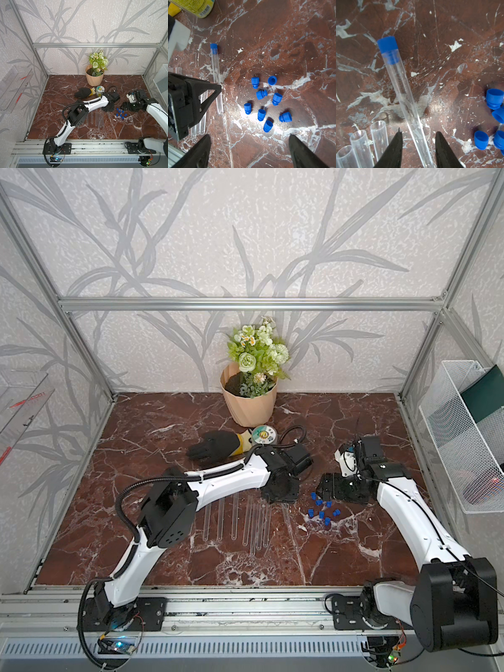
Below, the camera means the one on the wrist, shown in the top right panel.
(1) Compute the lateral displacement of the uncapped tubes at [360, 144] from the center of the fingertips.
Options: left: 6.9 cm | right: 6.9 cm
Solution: left: 6.9 cm
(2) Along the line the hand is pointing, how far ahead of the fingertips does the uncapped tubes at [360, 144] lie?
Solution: 0.7 cm
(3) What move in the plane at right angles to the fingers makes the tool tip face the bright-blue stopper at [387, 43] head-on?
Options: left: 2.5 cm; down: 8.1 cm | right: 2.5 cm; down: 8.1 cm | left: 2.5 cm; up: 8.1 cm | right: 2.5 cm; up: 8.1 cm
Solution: left: 2.5 cm; up: 8.1 cm
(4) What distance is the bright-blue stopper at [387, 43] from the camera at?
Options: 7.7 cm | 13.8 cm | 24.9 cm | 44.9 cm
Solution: 7.7 cm
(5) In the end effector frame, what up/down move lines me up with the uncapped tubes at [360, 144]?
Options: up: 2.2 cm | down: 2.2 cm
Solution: down: 2.2 cm
